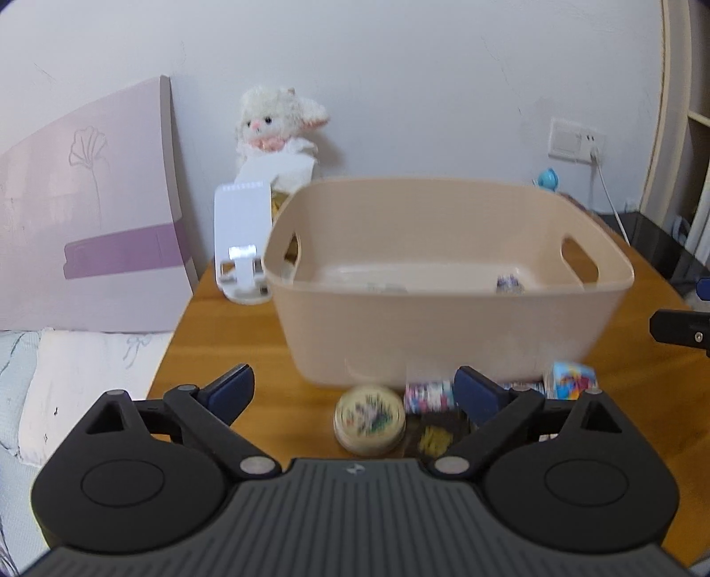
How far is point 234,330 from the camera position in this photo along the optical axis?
0.342 metres

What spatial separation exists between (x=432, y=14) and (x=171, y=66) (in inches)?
20.09

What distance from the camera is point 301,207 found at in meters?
0.336

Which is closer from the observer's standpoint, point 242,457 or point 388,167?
point 242,457

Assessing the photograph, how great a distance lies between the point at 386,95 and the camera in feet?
1.802

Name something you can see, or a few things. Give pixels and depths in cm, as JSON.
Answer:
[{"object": "beige plastic basket", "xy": [448, 319], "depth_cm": 20.4}, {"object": "round tin", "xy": [369, 419], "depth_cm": 23.3}, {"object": "colourful small box", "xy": [573, 379], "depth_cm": 22.0}, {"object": "dark packet", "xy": [437, 432], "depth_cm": 20.9}, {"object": "white plush lamb", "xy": [274, 132], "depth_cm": 47.9}, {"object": "patterned roll", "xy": [427, 395], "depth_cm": 24.5}]

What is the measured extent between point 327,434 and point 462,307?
0.474 feet

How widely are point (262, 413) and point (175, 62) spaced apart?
0.643m

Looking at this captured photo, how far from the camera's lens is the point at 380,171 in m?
0.645

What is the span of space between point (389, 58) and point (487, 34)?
209 mm

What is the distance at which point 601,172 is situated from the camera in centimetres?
64.0

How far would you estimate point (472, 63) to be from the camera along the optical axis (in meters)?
0.507

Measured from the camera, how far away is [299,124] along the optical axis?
496 mm

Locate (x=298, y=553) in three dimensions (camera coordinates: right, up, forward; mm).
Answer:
(-9, -40, 37)

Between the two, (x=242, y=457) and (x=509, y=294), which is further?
(x=509, y=294)

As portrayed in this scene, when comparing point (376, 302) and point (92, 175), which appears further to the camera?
point (92, 175)

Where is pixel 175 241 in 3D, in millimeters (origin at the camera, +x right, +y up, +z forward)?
(-356, 93, 582)

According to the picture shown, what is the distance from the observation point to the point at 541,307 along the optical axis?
19.4 centimetres
